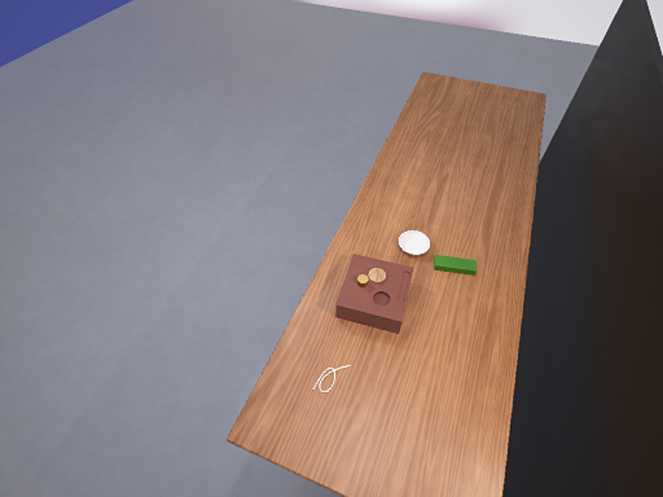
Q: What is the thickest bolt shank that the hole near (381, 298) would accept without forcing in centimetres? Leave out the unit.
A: 4.6
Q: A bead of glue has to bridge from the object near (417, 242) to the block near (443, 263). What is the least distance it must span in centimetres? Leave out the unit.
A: 2.7
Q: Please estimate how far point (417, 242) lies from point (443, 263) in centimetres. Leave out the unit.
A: 11.6
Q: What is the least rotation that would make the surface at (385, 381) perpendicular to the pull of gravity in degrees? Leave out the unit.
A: 0
